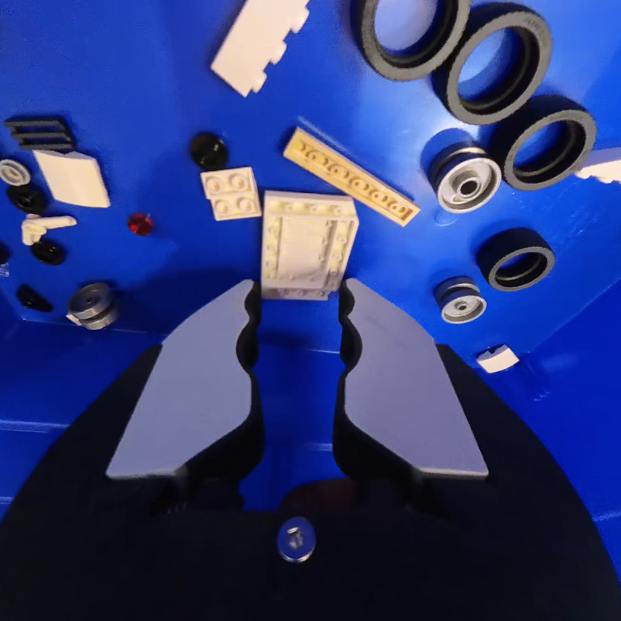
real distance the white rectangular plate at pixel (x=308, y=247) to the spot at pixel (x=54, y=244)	9.7cm
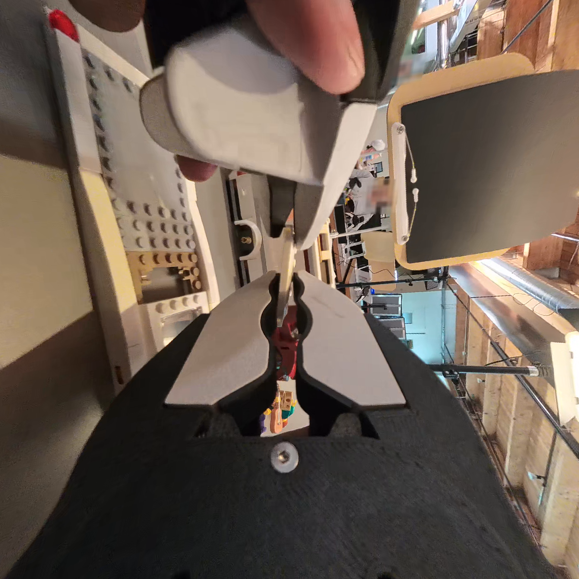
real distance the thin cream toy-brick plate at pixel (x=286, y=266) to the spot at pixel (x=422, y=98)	50.0cm
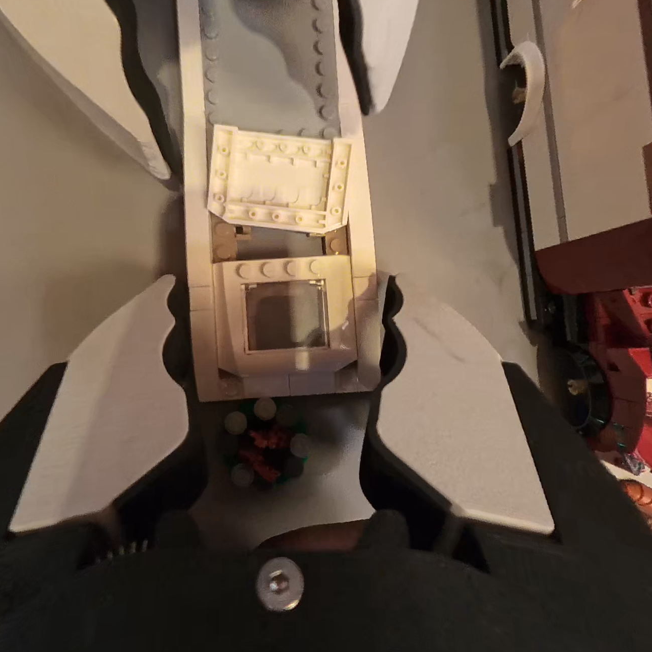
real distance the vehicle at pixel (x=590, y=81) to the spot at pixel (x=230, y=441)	15.5cm
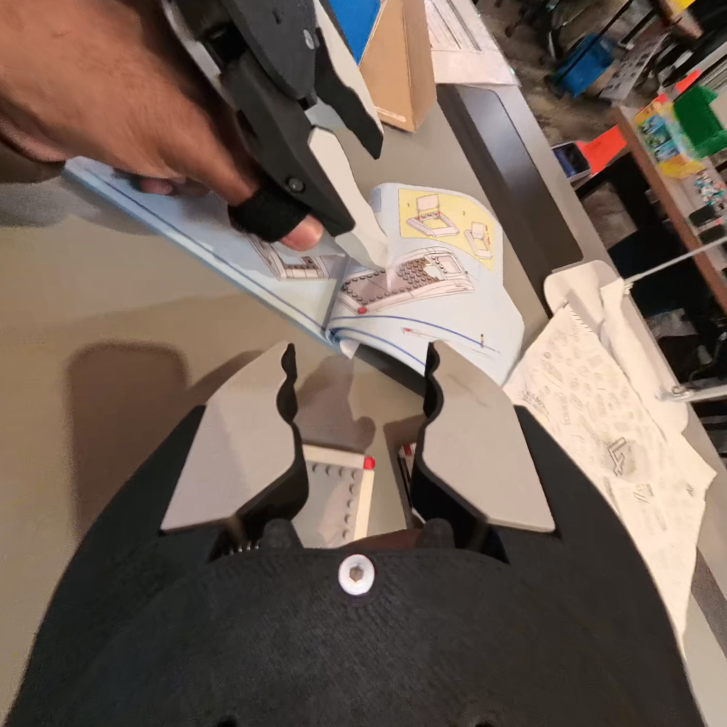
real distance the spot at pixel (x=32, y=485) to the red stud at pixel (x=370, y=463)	15.9cm
